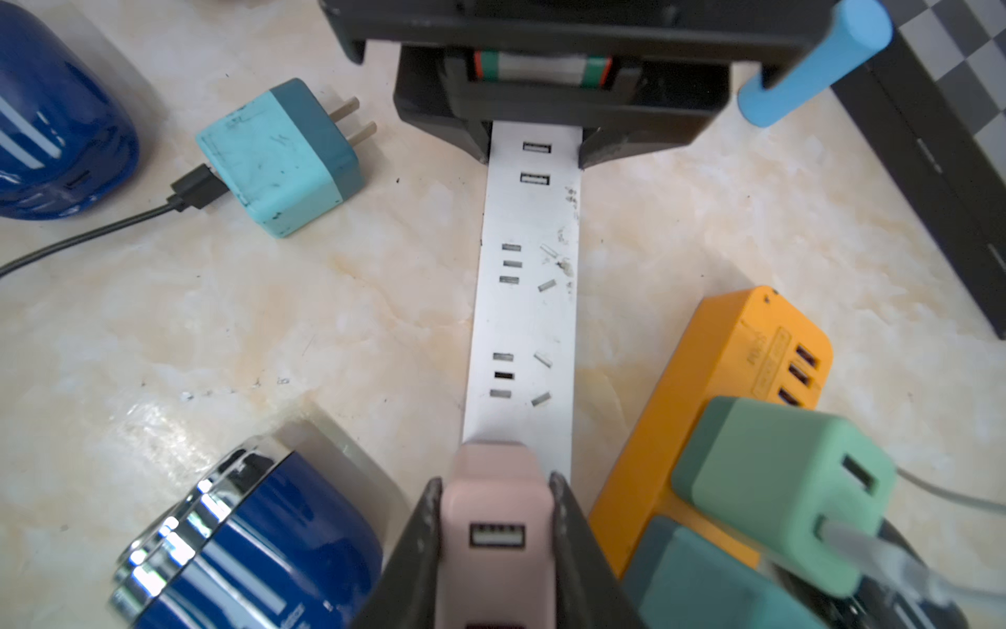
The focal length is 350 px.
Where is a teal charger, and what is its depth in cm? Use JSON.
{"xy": [277, 149], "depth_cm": 13.1}
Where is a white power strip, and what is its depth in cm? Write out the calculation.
Pixel: (518, 402)
Opposite edges: (476, 296), (576, 302)
Size in pixels = √((576 - 476)² + (302 - 296)²) = 100 px
Real size ≈ 4.0 cm
Distance = focal length · real size / size in pixels = 350 · 4.0 / 100 = 14.0 cm
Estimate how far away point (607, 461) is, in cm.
16.3
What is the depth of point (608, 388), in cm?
16.9
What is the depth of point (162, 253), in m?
0.140
